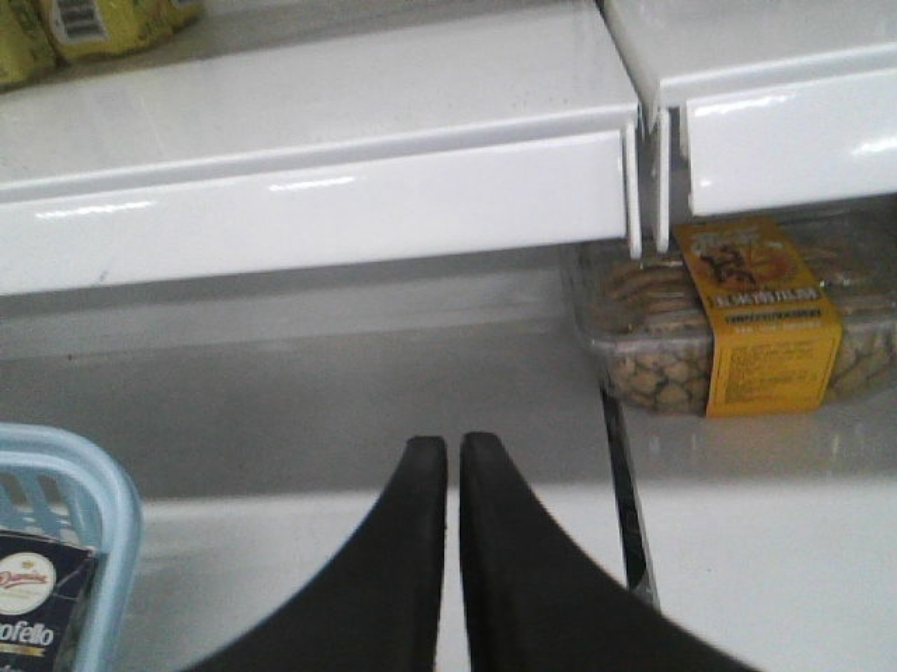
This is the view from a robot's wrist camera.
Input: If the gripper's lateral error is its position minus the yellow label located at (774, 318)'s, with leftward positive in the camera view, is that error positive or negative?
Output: positive
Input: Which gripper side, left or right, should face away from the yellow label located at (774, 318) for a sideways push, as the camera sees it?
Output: left
